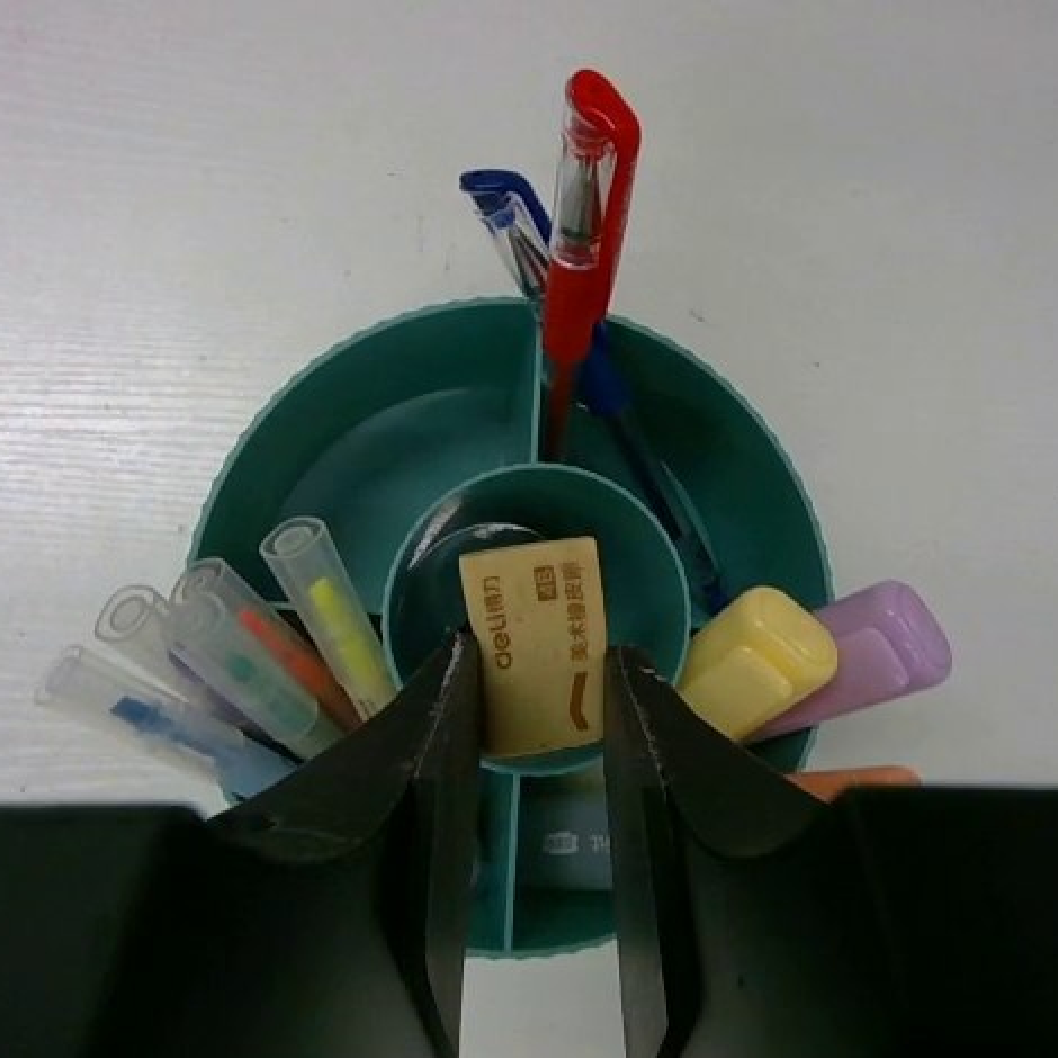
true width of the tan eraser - 0.019 m
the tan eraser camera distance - 0.136 m
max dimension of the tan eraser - 0.032 m
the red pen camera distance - 0.139 m
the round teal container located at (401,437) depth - 0.269 m
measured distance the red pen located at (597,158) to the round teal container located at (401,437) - 0.143 m
